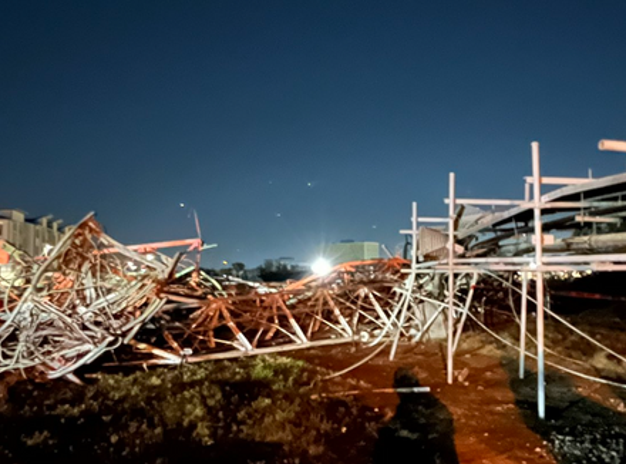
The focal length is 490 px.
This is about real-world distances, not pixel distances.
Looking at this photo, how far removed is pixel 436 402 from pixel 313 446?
11.0ft

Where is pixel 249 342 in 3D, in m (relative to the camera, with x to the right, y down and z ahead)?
(-1.74, 3.34, 15.23)

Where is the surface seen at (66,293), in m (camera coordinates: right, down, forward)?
(-5.89, 1.55, 13.35)

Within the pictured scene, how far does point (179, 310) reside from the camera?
19197mm

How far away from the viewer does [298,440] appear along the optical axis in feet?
25.4

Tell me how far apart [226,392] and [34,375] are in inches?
168

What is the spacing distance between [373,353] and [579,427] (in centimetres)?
657

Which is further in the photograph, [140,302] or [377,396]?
[140,302]

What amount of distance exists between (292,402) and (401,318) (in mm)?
4663

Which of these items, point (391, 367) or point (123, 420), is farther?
point (391, 367)

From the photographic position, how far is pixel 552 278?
2315 centimetres

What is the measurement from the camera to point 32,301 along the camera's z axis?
11607 mm

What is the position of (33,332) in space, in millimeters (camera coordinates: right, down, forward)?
(-5810, 2171, 11732)

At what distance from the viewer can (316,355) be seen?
14.8 m

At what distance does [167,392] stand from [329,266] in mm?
7880

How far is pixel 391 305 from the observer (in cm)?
1656

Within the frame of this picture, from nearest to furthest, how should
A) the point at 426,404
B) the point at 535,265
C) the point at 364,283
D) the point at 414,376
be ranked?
the point at 535,265, the point at 426,404, the point at 414,376, the point at 364,283

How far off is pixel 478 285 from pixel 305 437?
11.9 m

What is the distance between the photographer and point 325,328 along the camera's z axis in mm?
16916

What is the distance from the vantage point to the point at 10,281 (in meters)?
16.2

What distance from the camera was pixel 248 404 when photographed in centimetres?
962

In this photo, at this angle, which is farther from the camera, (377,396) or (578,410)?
(377,396)

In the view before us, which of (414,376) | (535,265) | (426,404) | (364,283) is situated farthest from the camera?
(364,283)
